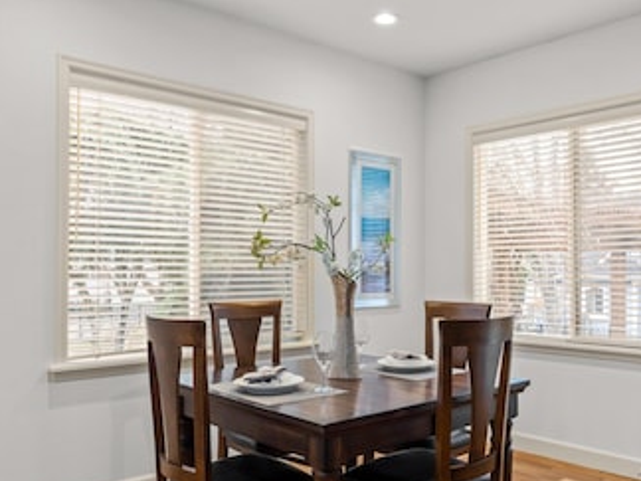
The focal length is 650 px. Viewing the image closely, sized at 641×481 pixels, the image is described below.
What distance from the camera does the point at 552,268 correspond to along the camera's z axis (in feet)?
13.9

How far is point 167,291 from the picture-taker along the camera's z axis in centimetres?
375

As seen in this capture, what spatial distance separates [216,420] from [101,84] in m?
1.93

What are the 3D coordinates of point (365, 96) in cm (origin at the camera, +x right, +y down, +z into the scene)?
(33, -104, 475)

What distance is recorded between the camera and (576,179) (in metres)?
4.09

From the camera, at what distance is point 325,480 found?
2091mm

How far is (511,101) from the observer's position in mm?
4495

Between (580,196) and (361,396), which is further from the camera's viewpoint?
(580,196)

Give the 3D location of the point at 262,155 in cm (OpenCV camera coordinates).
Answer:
(-36, -53, 419)

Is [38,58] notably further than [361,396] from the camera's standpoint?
Yes

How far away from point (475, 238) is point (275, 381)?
2560 mm

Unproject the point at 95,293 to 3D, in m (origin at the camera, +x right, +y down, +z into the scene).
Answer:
(-1.15, 0.28, 3.49)

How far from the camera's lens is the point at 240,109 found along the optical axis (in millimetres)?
4069

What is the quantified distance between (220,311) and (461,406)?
146cm

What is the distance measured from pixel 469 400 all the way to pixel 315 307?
210 cm

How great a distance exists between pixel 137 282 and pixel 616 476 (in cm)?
302

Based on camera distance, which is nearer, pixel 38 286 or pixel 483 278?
pixel 38 286

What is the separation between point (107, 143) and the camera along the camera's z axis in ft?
11.7

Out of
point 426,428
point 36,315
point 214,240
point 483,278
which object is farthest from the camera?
point 483,278

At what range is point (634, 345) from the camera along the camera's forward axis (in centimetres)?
373

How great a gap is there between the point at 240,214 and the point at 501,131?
1.93 meters

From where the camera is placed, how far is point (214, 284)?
13.0 ft

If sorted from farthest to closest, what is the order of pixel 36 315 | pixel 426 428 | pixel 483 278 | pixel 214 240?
pixel 483 278 → pixel 214 240 → pixel 36 315 → pixel 426 428
